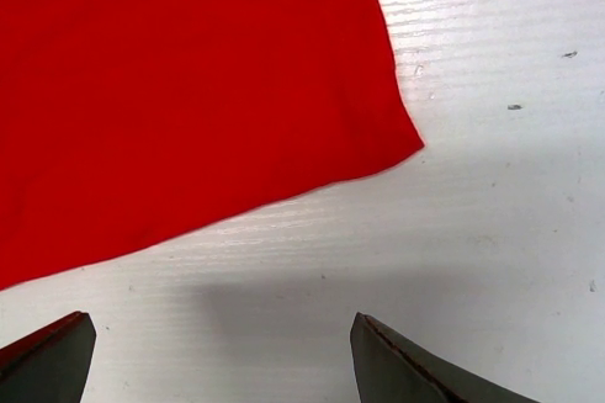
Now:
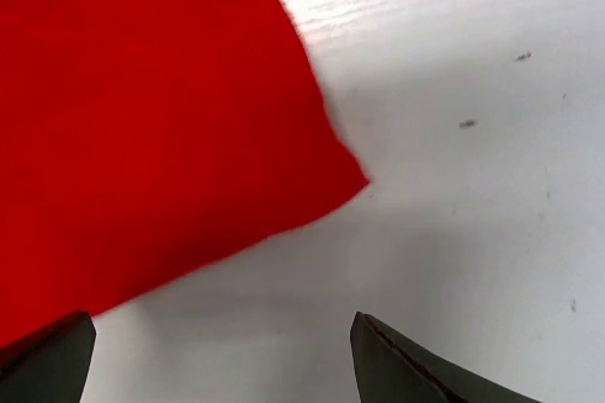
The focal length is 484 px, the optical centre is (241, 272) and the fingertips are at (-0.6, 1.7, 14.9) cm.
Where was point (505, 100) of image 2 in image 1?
[550, 90]
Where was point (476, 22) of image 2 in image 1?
[532, 20]
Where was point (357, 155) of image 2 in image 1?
[417, 122]
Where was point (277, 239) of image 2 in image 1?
[337, 190]
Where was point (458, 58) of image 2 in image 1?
[514, 49]
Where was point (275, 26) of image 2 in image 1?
[363, 4]
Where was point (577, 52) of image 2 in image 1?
out of view
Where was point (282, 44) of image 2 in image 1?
[368, 19]
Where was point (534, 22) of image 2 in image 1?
[583, 25]
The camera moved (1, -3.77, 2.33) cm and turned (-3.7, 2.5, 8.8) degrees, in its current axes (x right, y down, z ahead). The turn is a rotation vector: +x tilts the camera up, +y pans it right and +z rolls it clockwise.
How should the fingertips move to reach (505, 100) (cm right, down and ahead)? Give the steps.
In image 1: (550, 90)
Lens distortion: small
Corrected for the turn = (550, 90) rotated by (3.7, -2.5, -8.8) degrees = (496, 14)
Shift in y = 14 - 100 = -86 px
Pixels from centre = 14 - 272 = -258 px
Depth = (focal length × move down - pixels from centre × move ahead) / shift = (484 × (-3.77) - (-258) × 2.33) / (-86) = (-1824.68 - (-601.14)) / (-86) = -1223.54 / (-86) = 14.2 cm
Right of the camera = (x - centre x) × depth / focal length = (505 - 241) × 14.2 / 484 = 7.7 cm
Down from the camera = (y - centre y) × depth / focal length = (100 - 272) × 14.2 / 484 = -5.0 cm
Offset = (right, down, depth) - fingertips = (7.7, -5.0, 14.2) - (-0.6, 1.7, 14.9) = (8.3, -6.7, -0.7) cm
If I closed now, would that point be between the fingertips? no
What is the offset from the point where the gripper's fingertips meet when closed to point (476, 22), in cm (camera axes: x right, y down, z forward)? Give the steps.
In image 1: (532, 20)
Lens distortion: small
Corrected for the turn = (532, 20) rotated by (3.7, -2.5, -8.8) degrees = (470, -56)
Shift in y = -56 - 22 = -78 px
Pixels from centre = -56 - 272 = -328 px
Depth = (focal length × move down - pixels from centre × move ahead) / shift = (484 × (-3.77) - (-328) × 2.33) / (-78) = (-1824.68 - (-764.24)) / (-78) = -1060.44 / (-78) = 13.6 cm
Right of the camera = (x - centre x) × depth / focal length = (476 - 241) × 13.6 / 484 = 6.6 cm
Down from the camera = (y - centre y) × depth / focal length = (22 - 272) × 13.6 / 484 = -7.0 cm
Offset = (right, down, depth) - fingertips = (6.6, -7.0, 13.6) - (-0.6, 1.7, 14.9) = (7.2, -8.7, -1.3) cm
If I closed now, would that point be between the fingertips? no
